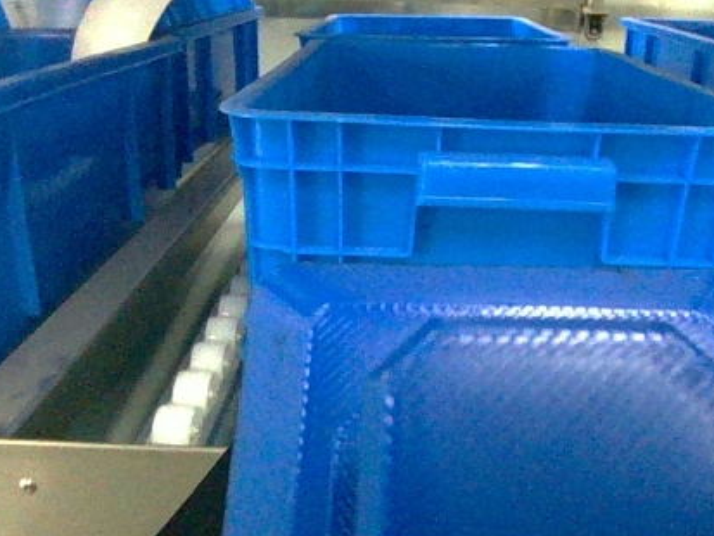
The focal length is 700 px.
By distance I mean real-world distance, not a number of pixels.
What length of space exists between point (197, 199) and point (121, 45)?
0.531 ft

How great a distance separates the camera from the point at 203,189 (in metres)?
0.732

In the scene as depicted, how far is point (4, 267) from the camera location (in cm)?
44.9

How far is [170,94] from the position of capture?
2.348ft

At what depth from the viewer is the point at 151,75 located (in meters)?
0.674

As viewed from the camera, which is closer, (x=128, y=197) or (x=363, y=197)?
(x=363, y=197)

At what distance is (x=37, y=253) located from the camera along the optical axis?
478 millimetres

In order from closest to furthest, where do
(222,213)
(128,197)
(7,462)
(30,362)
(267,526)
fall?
1. (267,526)
2. (7,462)
3. (30,362)
4. (128,197)
5. (222,213)

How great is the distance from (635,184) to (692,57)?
23.59 inches

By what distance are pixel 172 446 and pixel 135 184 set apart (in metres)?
0.353

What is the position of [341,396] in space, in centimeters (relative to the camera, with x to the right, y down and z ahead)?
(-0.2, 1.7, 9.5)

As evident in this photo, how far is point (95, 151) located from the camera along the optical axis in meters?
0.561

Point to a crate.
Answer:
(507,156)

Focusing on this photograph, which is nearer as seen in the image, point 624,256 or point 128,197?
point 624,256

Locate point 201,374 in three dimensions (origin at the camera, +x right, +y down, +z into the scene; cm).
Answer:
(-9.7, 6.6, 44.8)

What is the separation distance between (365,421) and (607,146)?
31.2 centimetres

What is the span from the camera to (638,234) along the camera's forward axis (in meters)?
0.383

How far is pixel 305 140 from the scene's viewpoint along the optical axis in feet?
1.232
